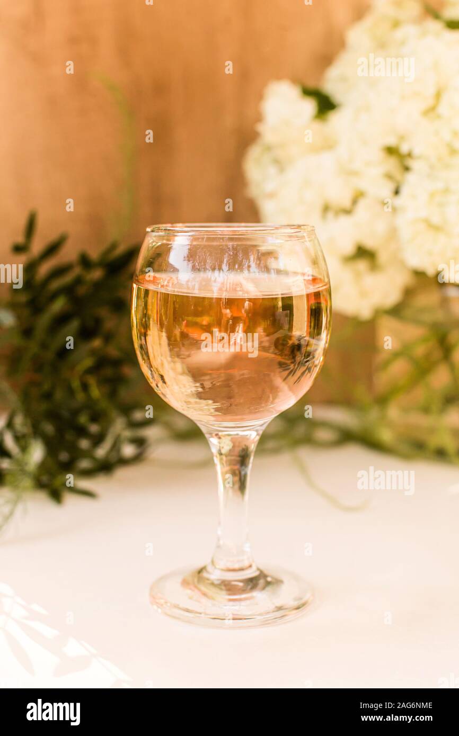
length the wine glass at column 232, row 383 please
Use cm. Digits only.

14.9

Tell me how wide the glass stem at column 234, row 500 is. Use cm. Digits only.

1.1

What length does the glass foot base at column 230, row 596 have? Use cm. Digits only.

6.4

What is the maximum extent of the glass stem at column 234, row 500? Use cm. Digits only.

5.9

